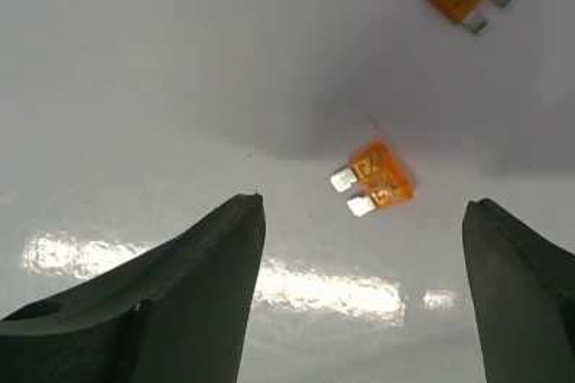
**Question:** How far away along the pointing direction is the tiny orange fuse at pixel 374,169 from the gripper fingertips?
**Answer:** 0.018 m.

